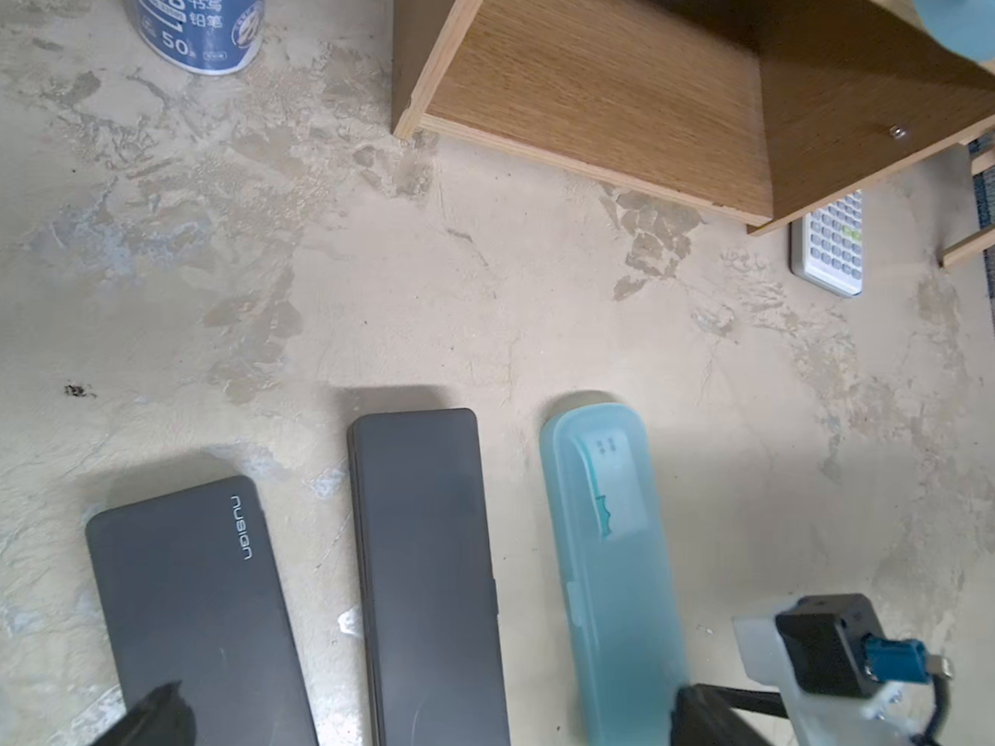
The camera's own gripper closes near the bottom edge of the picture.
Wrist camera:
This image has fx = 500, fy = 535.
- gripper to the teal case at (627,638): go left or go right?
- Right
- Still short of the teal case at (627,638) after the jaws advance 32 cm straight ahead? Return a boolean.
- False
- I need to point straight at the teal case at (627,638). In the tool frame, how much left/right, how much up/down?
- 11.5 cm right, 15.6 cm down
